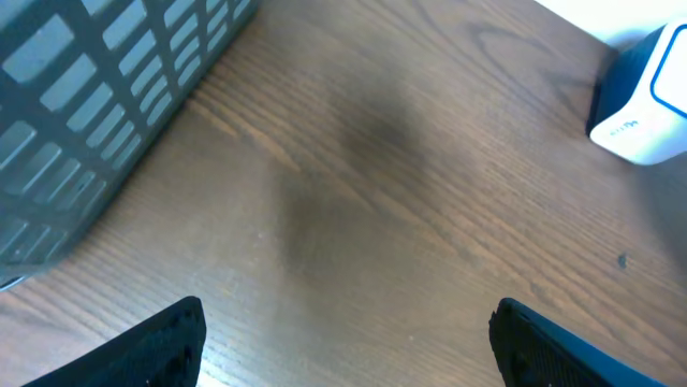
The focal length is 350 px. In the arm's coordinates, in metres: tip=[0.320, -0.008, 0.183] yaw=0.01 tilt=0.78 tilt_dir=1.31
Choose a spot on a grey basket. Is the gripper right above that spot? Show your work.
Grey basket: at (105, 59)
Where the gripper would land: (282, 305)
Offset right in the picture ≈ -0.097 m
Offset up in the picture ≈ 0.108 m
Picture right, in the arm's axes = (cos(yaw), sin(yaw)) = (cos(0.01), sin(0.01)) = (1.000, 0.010)
Picture up, in the arm's axes = (-sin(yaw), cos(yaw)) = (-0.010, 1.000)
Move = offset right × picture right + offset up × picture up = -0.097 × (1.000, 0.010) + 0.108 × (-0.010, 1.000) = (-0.098, 0.107) m
Goal = tip + move = (0.320, -0.008) + (-0.098, 0.107) = (0.222, 0.099) m
Length of the move = √((-0.098)² + 0.107²) = 0.145 m
Lined up (within 0.02 m)? 0.145 ≥ 0.02, so no
